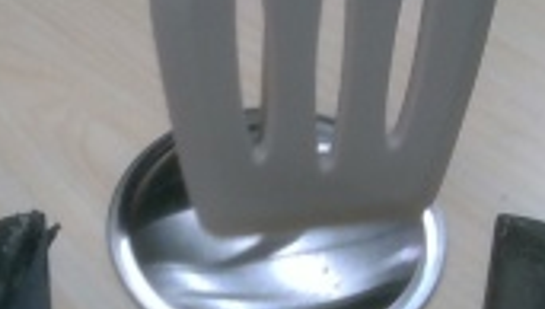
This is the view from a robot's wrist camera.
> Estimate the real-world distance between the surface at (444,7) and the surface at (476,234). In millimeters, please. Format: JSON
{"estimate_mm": 193}
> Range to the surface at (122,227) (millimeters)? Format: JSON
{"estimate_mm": 297}
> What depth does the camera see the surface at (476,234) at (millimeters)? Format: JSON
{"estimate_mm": 316}
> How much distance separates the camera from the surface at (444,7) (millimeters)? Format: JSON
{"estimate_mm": 143}
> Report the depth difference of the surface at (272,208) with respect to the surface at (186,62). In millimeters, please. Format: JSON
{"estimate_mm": 24}
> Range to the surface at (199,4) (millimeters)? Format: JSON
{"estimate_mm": 129}
